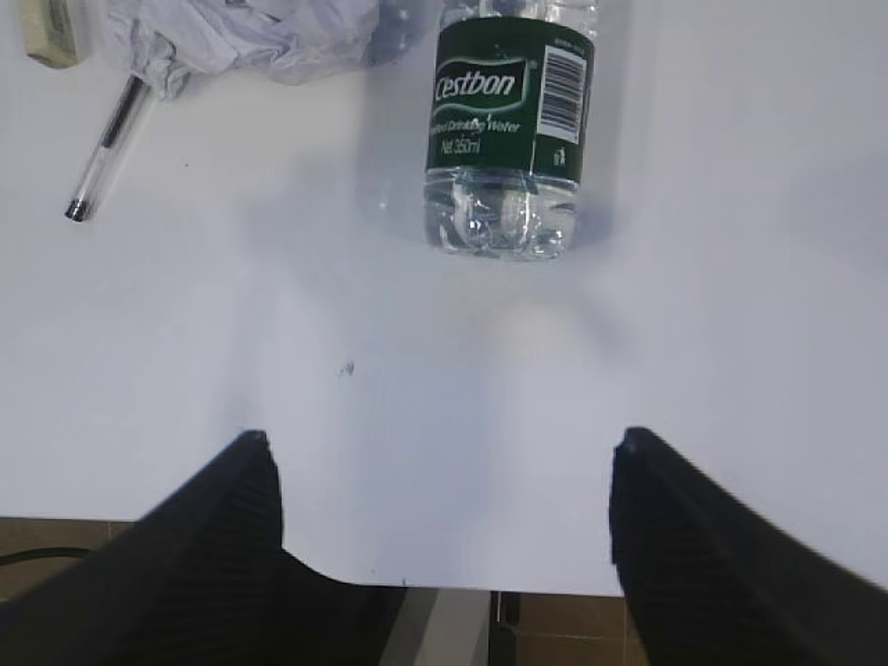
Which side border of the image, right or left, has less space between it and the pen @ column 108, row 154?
left
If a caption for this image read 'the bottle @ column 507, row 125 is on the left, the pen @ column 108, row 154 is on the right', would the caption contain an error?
yes
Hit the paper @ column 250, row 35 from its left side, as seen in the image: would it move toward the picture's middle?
yes
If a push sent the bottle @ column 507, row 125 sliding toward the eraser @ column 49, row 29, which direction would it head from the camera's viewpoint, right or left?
left
